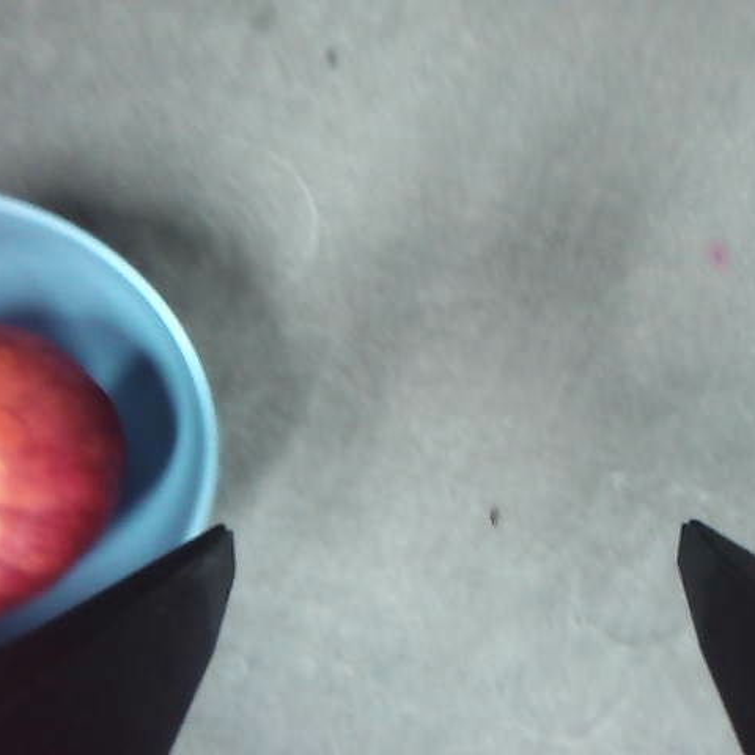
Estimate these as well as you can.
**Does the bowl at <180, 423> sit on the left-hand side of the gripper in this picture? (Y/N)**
Y

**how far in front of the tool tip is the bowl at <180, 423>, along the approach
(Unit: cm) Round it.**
around 8 centimetres

